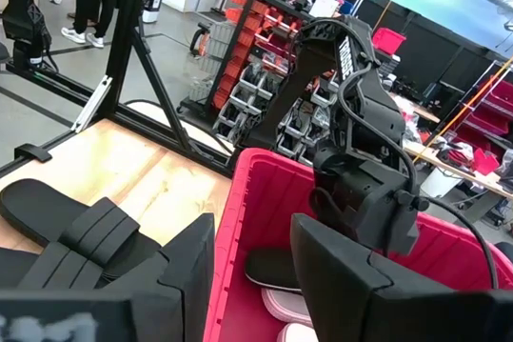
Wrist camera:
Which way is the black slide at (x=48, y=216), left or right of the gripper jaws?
Left.
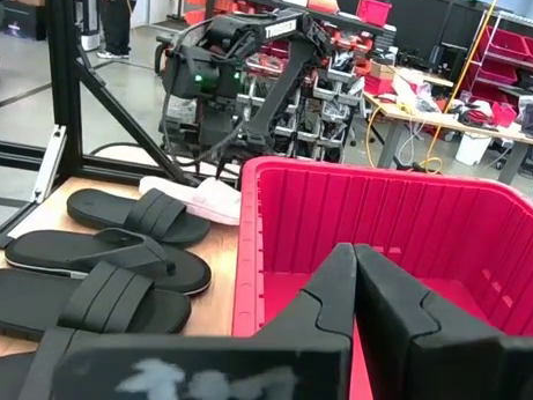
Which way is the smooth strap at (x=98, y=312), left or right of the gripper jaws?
Left.
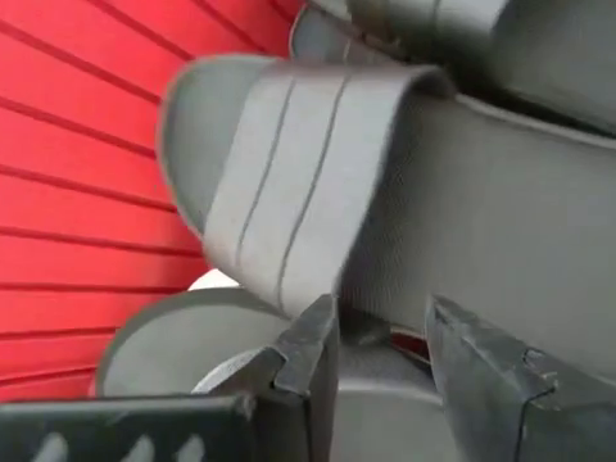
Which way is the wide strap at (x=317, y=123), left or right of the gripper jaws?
Left.
